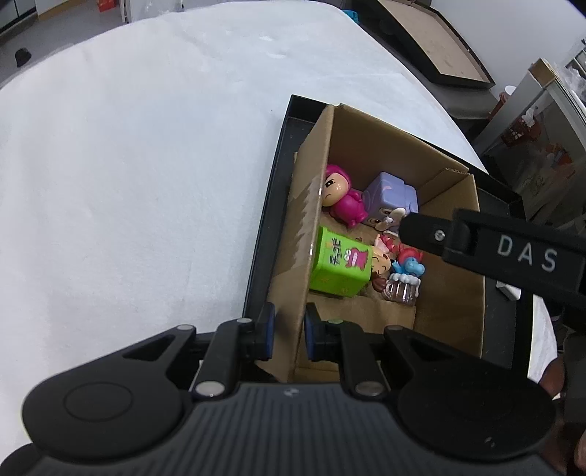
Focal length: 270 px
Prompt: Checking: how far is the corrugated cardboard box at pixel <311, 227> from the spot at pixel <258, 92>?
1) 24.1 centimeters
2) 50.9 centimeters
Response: 1

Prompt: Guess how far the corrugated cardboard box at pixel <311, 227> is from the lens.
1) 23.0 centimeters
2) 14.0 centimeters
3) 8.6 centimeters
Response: 2

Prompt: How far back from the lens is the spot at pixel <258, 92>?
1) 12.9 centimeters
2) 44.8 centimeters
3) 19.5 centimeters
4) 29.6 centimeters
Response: 4

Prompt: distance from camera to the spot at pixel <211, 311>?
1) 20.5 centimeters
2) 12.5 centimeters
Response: 1

